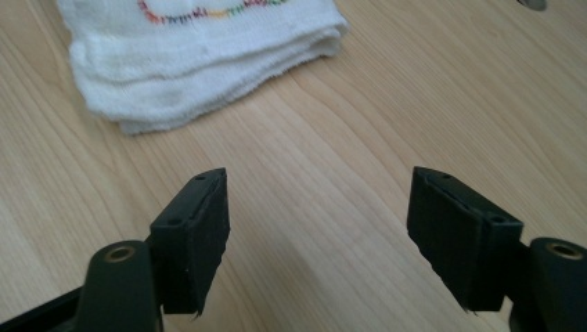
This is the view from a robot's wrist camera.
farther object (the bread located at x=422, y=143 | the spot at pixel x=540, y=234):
Can't see any bread.
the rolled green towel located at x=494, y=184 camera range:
Not visible.
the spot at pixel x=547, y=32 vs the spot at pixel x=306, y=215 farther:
The spot at pixel x=547, y=32.
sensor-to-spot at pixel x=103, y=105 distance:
13.6 centimetres.
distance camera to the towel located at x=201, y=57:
15.0 centimetres.
